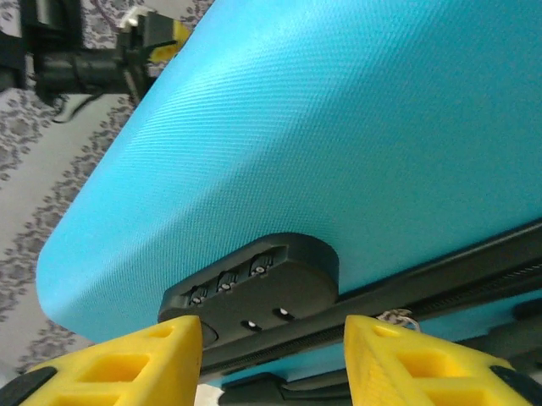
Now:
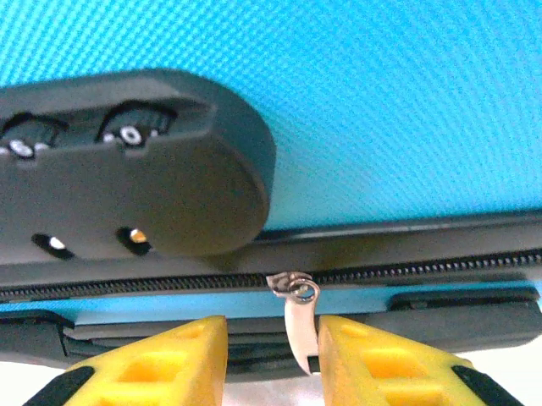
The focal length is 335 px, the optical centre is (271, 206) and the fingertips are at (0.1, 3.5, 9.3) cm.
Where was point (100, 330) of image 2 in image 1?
[307, 383]
